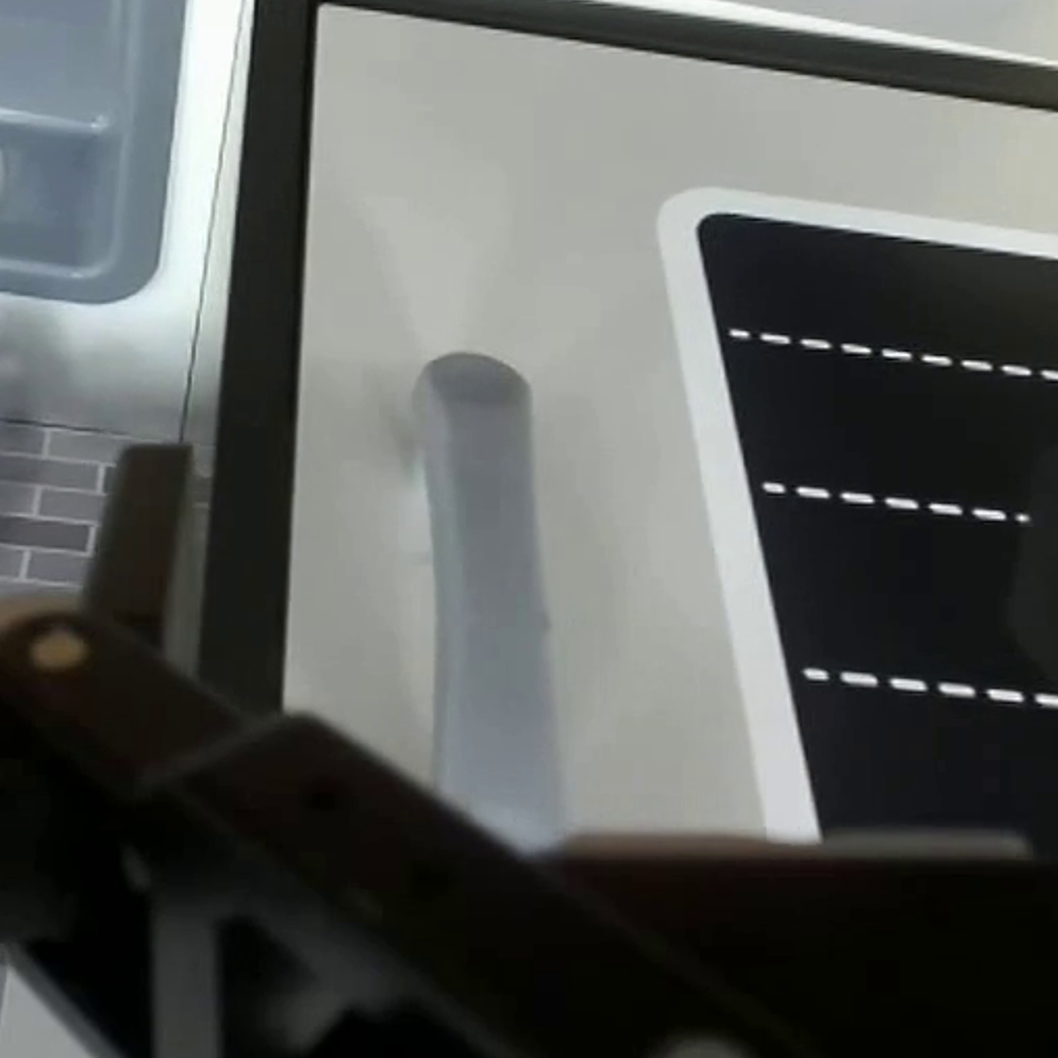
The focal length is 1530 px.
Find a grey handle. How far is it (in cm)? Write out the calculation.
Pixel: (494, 677)
Opposite edges: (437, 605), (543, 596)
Apparent size = sqrt((543 - 437)**2 + (605 - 596)**2) = 106 px
Physical size ~ 1.5 cm
Depth = focal length * physical size / apparent size = 1530 * 1.5 / 106 = 21.7 cm
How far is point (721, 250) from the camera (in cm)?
31.8
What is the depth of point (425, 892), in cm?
8.4
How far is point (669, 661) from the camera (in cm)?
25.0
